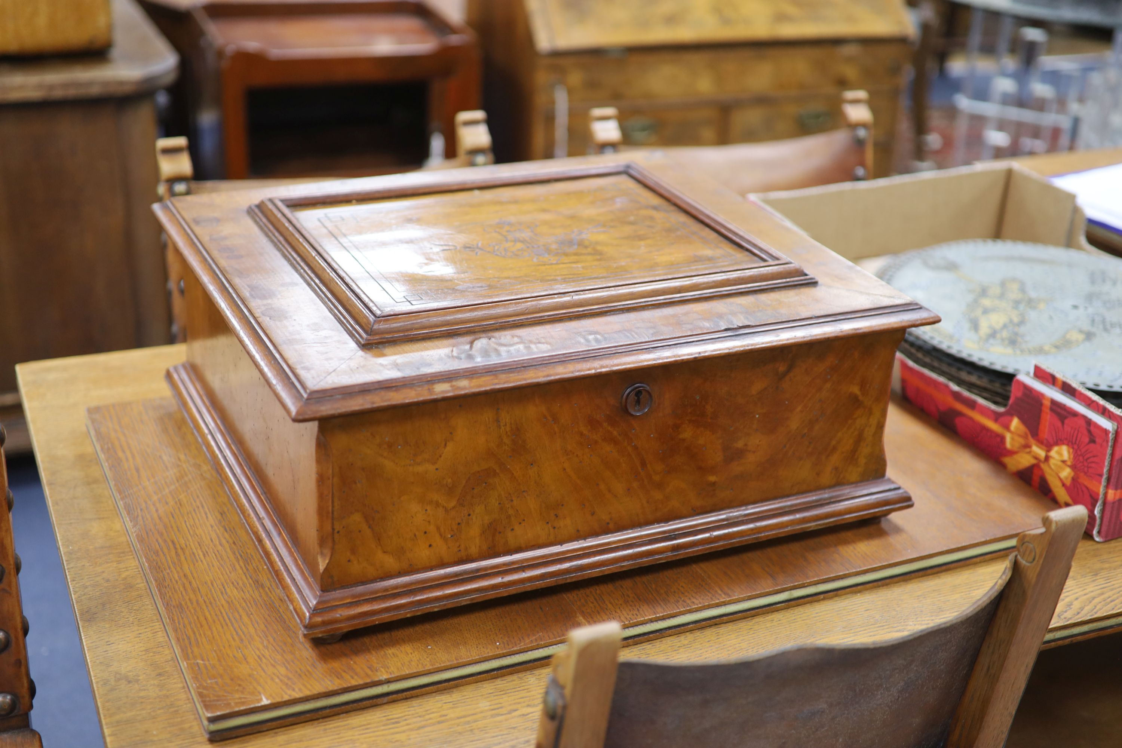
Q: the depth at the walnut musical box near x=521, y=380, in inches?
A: Roughly 51.0 in.
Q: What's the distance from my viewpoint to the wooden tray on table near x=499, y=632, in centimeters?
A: It's about 134.6 cm away.
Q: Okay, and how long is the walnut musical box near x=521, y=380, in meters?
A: 0.575 m, roughly.
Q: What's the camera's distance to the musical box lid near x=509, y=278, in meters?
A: Somewhere near 1.421 m.
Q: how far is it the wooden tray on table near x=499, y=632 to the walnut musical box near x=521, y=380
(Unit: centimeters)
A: Estimated: 20.4 cm.
